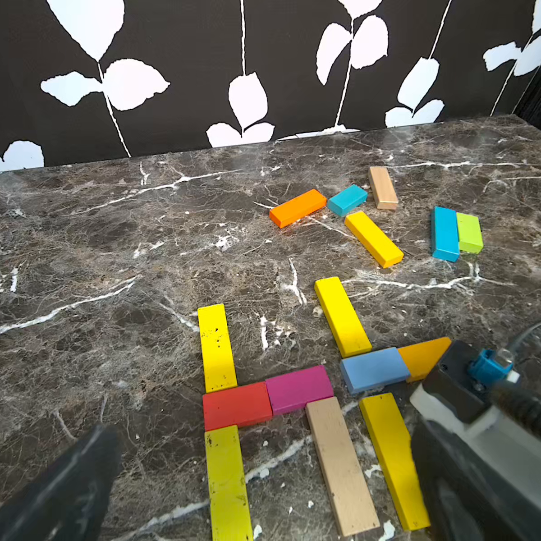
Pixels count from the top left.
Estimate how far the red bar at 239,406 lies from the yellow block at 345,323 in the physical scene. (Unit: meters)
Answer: 0.137 meters.
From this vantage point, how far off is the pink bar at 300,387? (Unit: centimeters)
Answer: 28.4 centimeters.
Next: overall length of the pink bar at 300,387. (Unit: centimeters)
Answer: 5.9 centimeters.
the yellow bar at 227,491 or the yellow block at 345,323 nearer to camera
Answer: The yellow bar.
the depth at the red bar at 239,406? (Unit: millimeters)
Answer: 273 millimeters.
